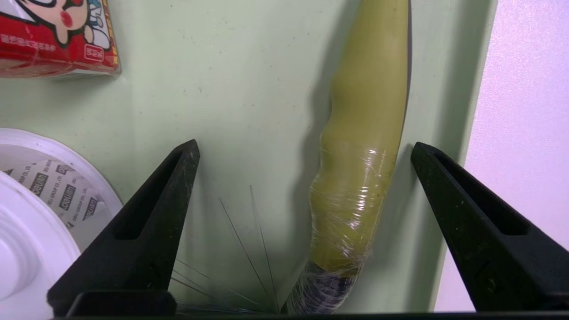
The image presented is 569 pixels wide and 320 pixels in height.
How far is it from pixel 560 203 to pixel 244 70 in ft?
0.524

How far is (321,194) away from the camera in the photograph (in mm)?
105

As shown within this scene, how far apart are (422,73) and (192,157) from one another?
101 mm

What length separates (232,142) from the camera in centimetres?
12.7

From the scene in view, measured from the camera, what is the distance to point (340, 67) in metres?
0.103

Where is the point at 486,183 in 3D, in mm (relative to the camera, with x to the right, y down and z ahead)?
(95, 10, 133)

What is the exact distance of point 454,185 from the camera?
0.092m

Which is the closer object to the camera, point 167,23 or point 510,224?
point 510,224

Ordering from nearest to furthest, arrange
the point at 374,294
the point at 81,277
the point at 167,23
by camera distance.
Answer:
1. the point at 81,277
2. the point at 167,23
3. the point at 374,294

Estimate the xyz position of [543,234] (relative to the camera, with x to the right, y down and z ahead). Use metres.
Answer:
(0.068, 0.019, 0.074)

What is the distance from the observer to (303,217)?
0.134 metres

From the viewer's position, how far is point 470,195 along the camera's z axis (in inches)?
3.59

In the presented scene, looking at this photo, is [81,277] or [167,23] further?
[167,23]

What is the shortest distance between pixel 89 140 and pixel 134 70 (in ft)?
0.125

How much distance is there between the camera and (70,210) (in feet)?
0.373

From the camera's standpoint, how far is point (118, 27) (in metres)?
0.117

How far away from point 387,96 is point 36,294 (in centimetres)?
16.5
